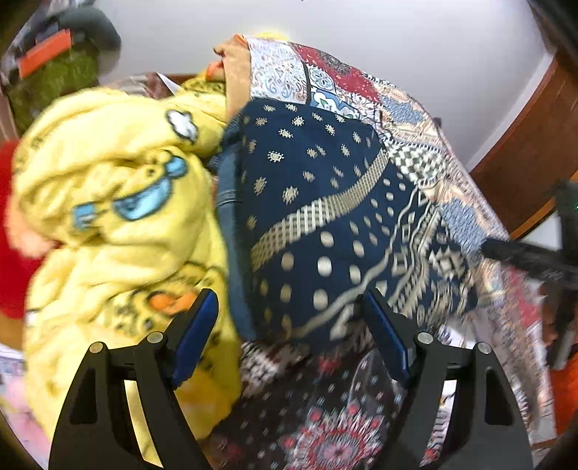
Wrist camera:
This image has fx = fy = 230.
Comparing how far the spot at pixel (426, 97) and the spot at pixel (375, 328) are from the camera, the nearer is the spot at pixel (375, 328).
The spot at pixel (157, 92) sits 0.425 metres from the camera.
The spot at pixel (410, 145) appears at a camera distance of 0.383 metres.
